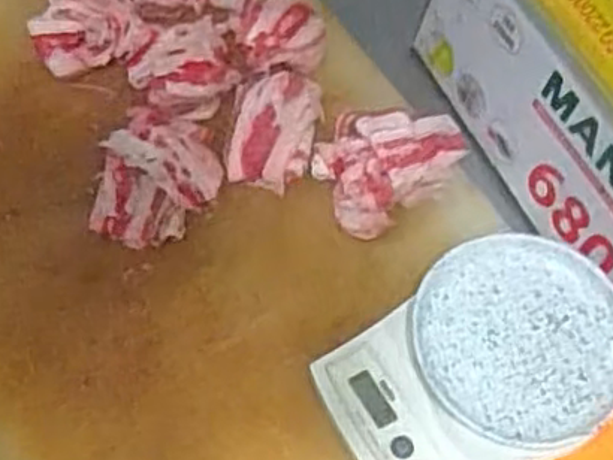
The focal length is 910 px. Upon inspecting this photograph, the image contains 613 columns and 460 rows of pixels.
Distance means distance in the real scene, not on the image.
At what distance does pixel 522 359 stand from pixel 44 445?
0.309m

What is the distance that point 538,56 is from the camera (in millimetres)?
611

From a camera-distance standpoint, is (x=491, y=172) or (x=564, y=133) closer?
(x=564, y=133)

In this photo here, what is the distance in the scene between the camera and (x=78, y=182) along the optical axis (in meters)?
0.649

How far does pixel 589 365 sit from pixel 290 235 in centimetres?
21.3

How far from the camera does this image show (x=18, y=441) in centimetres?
57.7

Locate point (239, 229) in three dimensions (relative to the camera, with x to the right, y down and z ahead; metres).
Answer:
(-0.047, 0.000, 0.643)

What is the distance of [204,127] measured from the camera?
0.682 meters

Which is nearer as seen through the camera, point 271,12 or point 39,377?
point 39,377

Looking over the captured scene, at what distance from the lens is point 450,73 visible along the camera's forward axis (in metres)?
0.691

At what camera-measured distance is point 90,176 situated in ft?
2.133

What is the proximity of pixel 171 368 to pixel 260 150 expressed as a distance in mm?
165

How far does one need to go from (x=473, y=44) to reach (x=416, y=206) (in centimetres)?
12.2

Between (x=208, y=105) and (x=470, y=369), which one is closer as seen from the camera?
(x=470, y=369)

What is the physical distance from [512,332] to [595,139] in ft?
0.432

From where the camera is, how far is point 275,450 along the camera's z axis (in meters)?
0.588

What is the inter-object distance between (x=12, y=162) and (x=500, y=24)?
357mm

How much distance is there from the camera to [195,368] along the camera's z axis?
0.604 metres

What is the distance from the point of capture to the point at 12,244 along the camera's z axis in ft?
2.056

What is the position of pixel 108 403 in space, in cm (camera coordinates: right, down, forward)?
(-13.0, 11.5, 59.2)

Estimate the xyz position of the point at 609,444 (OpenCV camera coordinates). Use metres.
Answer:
(0.196, 0.140, 0.612)
